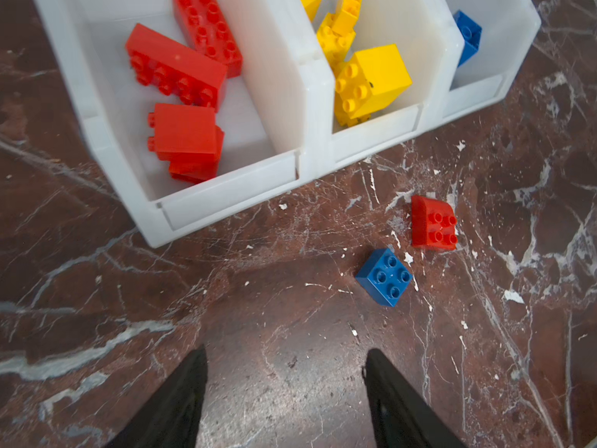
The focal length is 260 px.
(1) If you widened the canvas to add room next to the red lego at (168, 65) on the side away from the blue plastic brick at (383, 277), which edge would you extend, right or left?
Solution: Left.
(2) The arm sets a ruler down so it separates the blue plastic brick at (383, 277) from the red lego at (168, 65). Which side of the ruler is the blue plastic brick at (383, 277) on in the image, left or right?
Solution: Right.
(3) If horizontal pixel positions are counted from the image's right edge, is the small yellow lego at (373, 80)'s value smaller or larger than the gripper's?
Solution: Smaller.
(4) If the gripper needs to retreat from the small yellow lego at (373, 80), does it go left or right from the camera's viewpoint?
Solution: Left.
